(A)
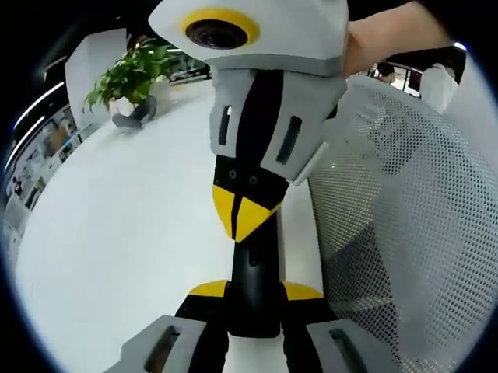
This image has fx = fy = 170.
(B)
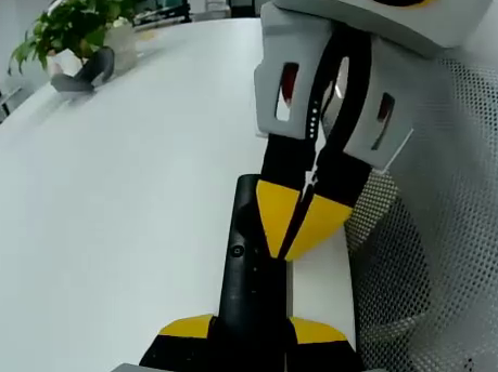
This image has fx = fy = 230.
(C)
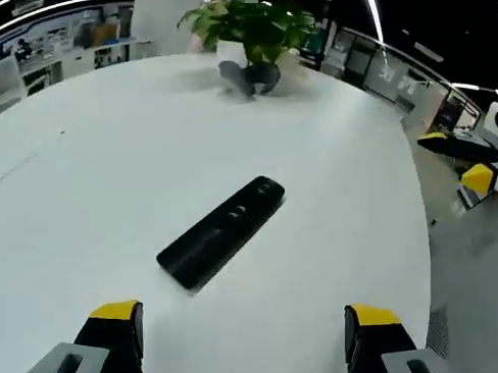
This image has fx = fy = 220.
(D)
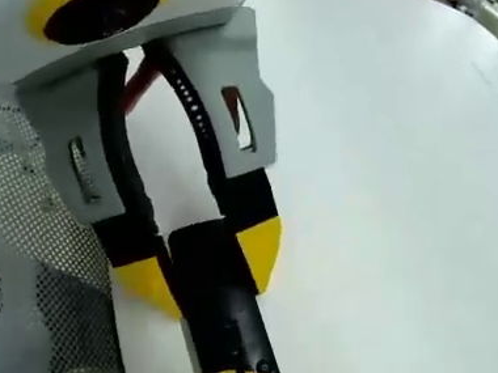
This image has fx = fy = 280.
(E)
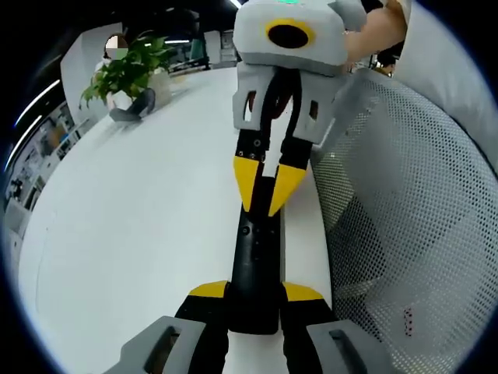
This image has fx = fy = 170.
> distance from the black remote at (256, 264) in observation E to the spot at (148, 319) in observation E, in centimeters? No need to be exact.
~12cm
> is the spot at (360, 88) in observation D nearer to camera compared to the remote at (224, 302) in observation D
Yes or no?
no
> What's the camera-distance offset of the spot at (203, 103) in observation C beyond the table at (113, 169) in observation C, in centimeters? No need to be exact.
19cm.
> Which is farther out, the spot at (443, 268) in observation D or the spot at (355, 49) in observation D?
The farther one is the spot at (355, 49) in observation D.
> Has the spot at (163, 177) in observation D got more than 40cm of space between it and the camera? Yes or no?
no
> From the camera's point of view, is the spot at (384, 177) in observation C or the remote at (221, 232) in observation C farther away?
It would be the spot at (384, 177) in observation C.
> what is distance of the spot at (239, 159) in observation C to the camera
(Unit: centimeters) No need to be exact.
Approximately 29cm.
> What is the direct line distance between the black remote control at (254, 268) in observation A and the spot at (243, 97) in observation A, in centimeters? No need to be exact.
~11cm
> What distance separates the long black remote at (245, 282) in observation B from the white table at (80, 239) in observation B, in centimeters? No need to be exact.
It comes to 15cm.
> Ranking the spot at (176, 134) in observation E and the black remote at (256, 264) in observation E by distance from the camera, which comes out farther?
The farther one is the spot at (176, 134) in observation E.
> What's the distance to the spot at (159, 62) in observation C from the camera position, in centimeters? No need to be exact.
That's 72cm.
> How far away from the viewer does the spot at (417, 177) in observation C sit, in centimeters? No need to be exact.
The camera is 39cm from the spot at (417, 177) in observation C.
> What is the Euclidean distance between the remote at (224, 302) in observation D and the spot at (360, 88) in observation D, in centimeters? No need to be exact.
Roughly 23cm.
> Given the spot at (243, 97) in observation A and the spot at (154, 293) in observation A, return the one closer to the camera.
That would be the spot at (243, 97) in observation A.
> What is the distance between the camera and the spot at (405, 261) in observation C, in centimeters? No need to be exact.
The depth is 20cm.
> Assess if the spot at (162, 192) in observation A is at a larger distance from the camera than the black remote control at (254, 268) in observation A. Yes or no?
yes
